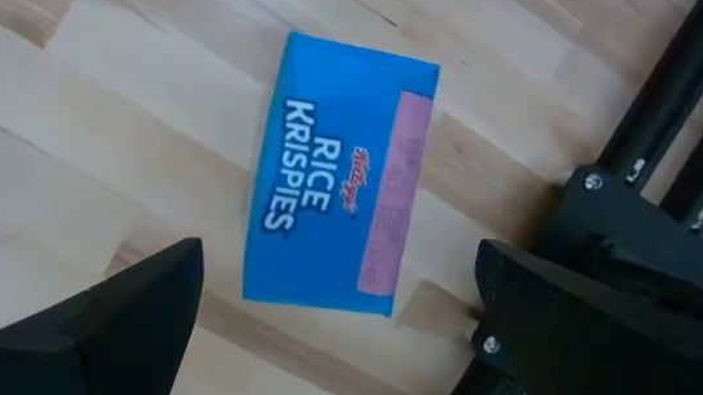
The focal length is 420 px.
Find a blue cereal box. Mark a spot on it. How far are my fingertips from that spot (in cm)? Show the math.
Where the fingertips would meet: at (344, 258), depth: about 10.9 cm
Blue cereal box: at (343, 148), depth: about 10.9 cm
Forward = object depth - fingertip depth = 10.9 - 10.9 = 0.0 cm
Right of the fingertips: about -0.1 cm
Down from the fingertips: about -2.8 cm
Straight-line distance = sqrt(forward^2 + right^2 + down^2) = sqrt(0.0^2 + (-0.1)^2 + (-2.8)^2) = 2.8 cm
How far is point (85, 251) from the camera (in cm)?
22.2
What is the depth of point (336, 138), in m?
0.108
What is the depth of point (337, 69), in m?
0.108
